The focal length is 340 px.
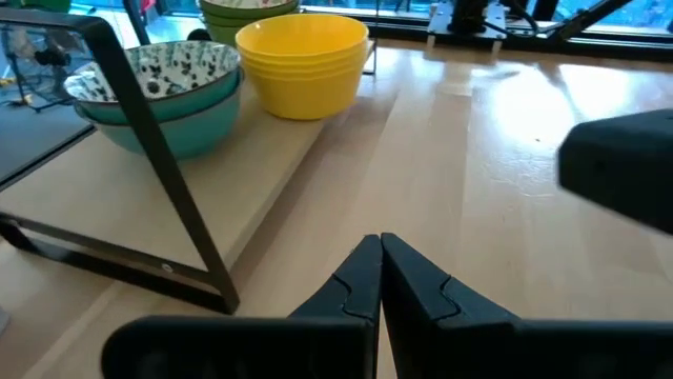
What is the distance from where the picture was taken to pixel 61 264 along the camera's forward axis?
254mm

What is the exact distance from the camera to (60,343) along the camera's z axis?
209 mm

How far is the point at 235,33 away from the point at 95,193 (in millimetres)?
215

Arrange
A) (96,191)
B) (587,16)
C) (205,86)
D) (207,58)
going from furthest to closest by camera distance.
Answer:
(587,16)
(207,58)
(96,191)
(205,86)

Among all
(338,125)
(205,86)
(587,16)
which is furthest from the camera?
(587,16)

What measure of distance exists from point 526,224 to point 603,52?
44.4 centimetres

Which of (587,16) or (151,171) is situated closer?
(151,171)

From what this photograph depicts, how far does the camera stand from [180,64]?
292 millimetres

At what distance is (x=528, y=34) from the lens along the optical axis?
1.826 ft

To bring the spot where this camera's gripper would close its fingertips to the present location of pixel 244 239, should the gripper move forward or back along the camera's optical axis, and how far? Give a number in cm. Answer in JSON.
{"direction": "forward", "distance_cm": 11.0}

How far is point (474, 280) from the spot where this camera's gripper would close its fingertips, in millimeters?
163

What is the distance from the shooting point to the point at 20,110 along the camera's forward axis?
2.26 m

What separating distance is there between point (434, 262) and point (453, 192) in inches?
3.32

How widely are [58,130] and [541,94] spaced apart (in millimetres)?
2564

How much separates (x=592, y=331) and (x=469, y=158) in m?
0.34

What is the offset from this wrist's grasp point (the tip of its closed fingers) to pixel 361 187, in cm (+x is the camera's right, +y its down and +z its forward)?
(1.0, -2.4, 20.9)

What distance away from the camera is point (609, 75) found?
494 millimetres

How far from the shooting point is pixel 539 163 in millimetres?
341

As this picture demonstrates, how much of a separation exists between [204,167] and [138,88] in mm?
150

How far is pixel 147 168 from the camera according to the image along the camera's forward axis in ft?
0.88

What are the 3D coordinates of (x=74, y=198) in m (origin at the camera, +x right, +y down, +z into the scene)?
(-0.192, 0.004, 0.244)

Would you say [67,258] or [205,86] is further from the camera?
[67,258]

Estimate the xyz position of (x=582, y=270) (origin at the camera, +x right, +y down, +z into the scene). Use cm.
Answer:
(17.6, 5.6, 24.5)

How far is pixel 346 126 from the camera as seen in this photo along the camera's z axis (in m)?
0.40

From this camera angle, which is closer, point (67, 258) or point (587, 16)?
point (67, 258)

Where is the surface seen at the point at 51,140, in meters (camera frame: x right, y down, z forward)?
(-1.684, -0.306, 1.968)

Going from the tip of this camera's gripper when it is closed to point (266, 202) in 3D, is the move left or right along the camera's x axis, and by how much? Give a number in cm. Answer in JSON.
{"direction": "left", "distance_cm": 6.2}
